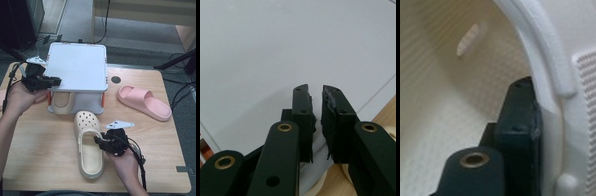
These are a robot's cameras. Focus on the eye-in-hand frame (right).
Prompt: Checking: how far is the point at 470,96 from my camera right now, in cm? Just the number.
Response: 18.3

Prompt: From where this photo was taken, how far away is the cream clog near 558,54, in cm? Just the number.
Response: 7.5

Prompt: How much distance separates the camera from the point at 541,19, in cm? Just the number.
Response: 7.5

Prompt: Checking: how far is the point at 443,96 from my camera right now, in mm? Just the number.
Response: 177

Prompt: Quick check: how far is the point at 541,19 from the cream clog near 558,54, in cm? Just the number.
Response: 0.9

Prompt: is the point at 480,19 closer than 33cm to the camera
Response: yes

